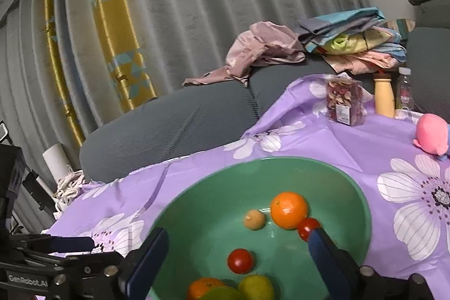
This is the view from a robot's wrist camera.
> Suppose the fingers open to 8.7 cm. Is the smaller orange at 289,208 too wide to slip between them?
No
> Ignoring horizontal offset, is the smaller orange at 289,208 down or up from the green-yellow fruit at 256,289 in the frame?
Up
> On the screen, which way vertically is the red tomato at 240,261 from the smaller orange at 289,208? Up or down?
Down
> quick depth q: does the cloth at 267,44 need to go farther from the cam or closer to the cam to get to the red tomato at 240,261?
Closer
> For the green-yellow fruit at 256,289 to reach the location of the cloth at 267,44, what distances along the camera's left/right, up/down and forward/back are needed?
Right by 6.7 cm, up by 48.3 cm and forward by 34.7 cm
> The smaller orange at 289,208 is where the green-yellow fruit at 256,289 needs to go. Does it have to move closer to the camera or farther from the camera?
Farther
